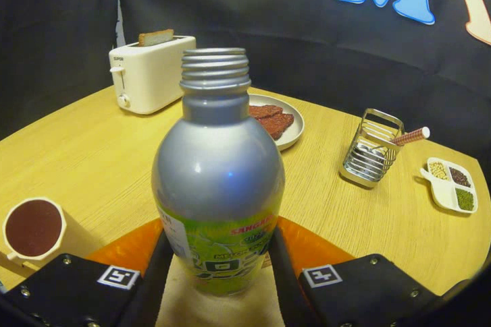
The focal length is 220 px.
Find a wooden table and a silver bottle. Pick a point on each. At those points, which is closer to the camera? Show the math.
Wooden table: at (84, 150), depth ≈ 34.7 cm
Silver bottle: at (218, 170), depth ≈ 7.8 cm
Compare the depths: 7.8 < 34.7
Closer to the camera: silver bottle
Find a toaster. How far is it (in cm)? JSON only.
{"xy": [149, 73], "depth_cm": 42.1}
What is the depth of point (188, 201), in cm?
7.9
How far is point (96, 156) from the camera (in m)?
0.334
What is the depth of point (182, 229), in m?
0.087
